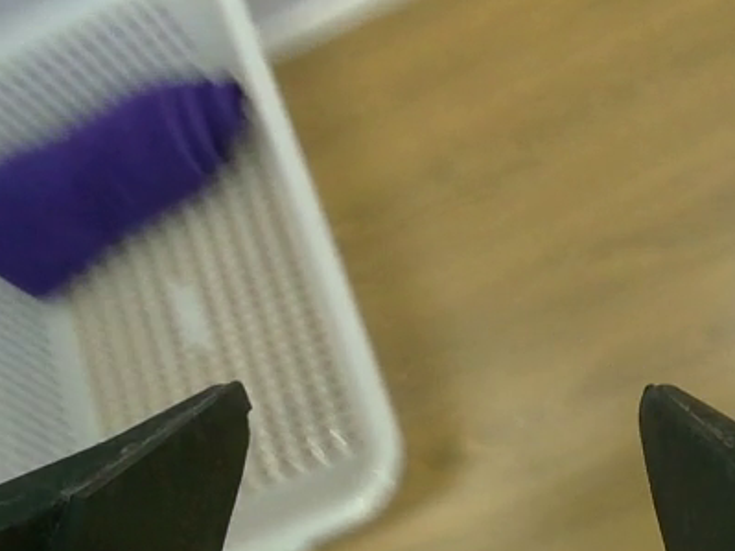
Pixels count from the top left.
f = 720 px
Please say distance from gripper finger tip until the purple towel located at (37, 216).
16.7 inches.
how far in front of the tool tip is the white basket located at (0, 382), along the approach
7.1 inches.
How far laterally do the gripper fingers have to travel to be aligned with the white basket located at (0, 382)?
Left: 11.8 inches.
